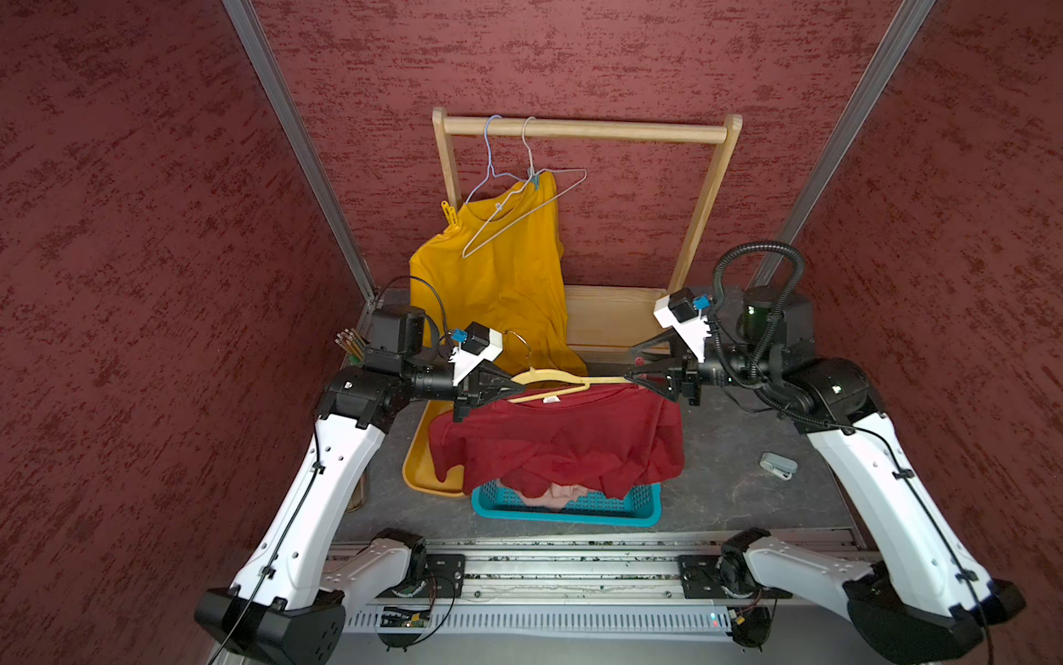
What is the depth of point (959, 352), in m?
0.650
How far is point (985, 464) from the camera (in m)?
0.613
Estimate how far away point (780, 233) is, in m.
1.077
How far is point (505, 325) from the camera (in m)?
1.044
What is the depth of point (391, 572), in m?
0.599
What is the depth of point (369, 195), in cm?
101.8
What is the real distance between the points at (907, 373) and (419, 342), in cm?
87.0
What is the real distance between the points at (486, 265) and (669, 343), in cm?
47.2
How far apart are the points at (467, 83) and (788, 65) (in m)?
0.637
